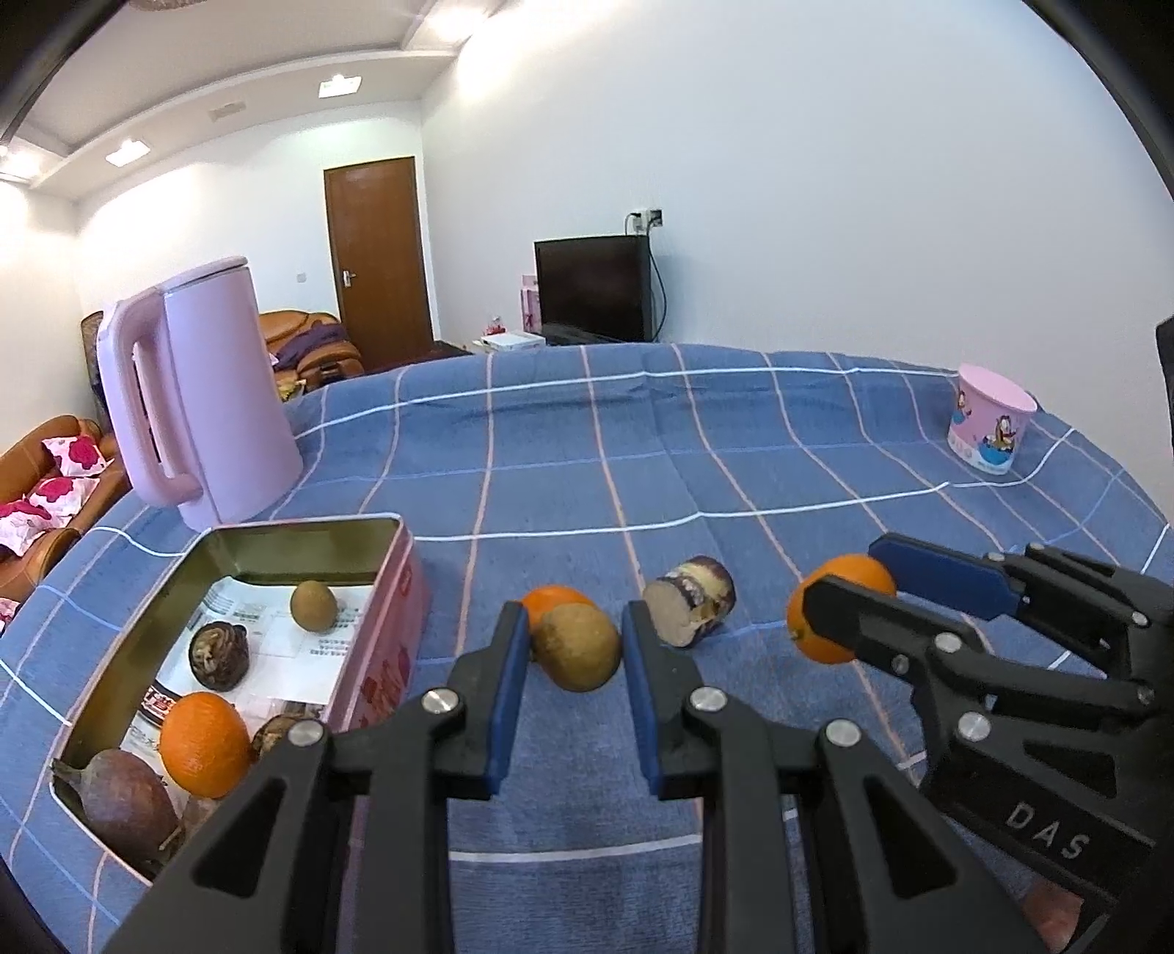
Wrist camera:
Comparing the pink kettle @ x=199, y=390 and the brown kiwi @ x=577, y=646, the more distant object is the pink kettle.
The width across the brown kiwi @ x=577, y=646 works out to 0.9 in.
